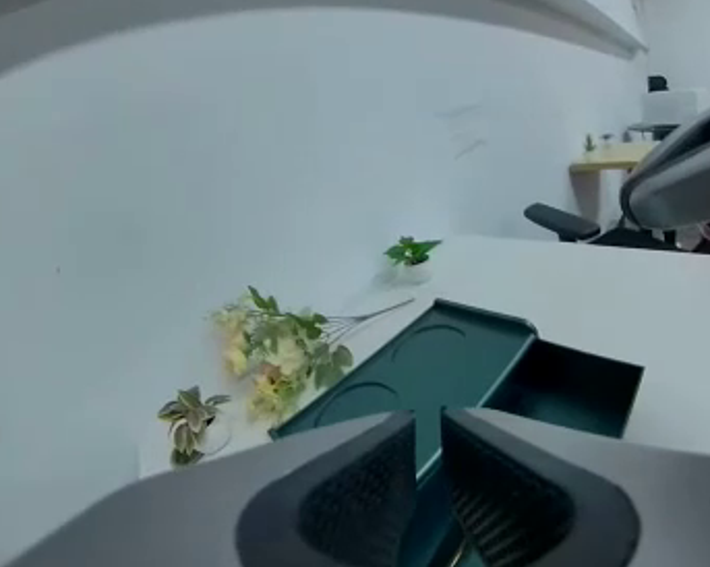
The point at column 634, row 71 is at a depth of 75.5 inches.
The distance between the camera and the point at column 584, row 123 comes out to 46.8 inches.
The depth of the point at column 613, row 452 is 2.3 inches.
The range from the camera to the point at column 590, row 443 is 2.5 inches.
